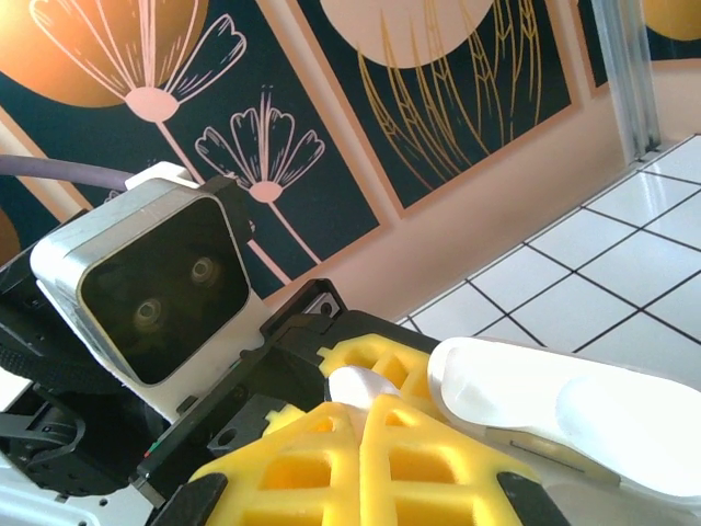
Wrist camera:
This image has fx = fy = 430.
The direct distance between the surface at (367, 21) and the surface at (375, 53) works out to 3.8 cm.
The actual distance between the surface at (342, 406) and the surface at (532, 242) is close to 60.0 cm.
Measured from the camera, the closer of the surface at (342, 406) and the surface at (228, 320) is the surface at (342, 406).
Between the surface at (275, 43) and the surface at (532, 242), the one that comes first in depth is the surface at (275, 43).
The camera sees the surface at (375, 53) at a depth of 56.2 cm.
